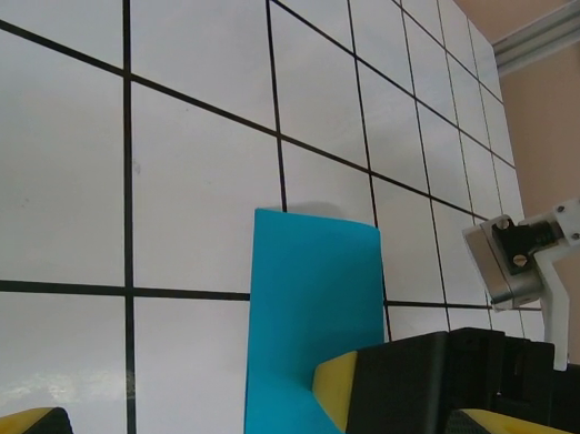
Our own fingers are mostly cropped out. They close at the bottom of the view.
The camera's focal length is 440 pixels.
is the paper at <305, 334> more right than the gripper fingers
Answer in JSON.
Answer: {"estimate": true}
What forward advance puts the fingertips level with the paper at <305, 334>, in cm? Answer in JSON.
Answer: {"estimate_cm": 13.0}
